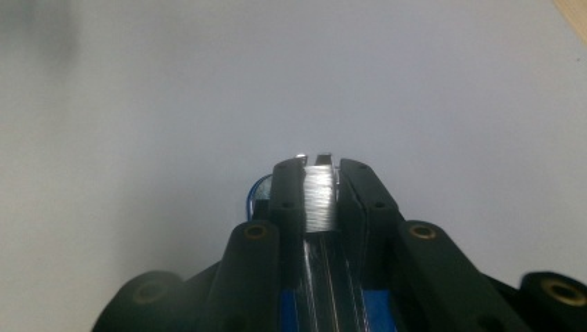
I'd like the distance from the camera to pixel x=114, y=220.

143 mm.

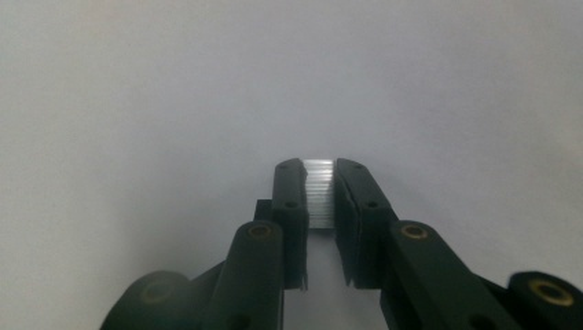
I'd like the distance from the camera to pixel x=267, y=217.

79 mm.

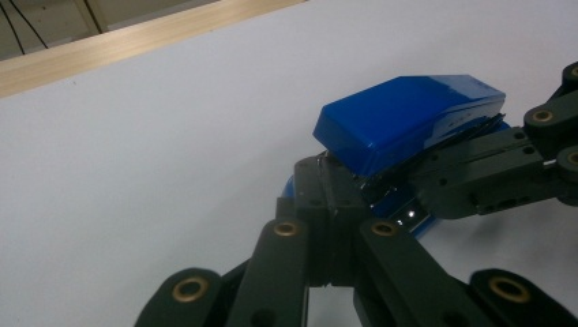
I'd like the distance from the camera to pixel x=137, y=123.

176 mm.

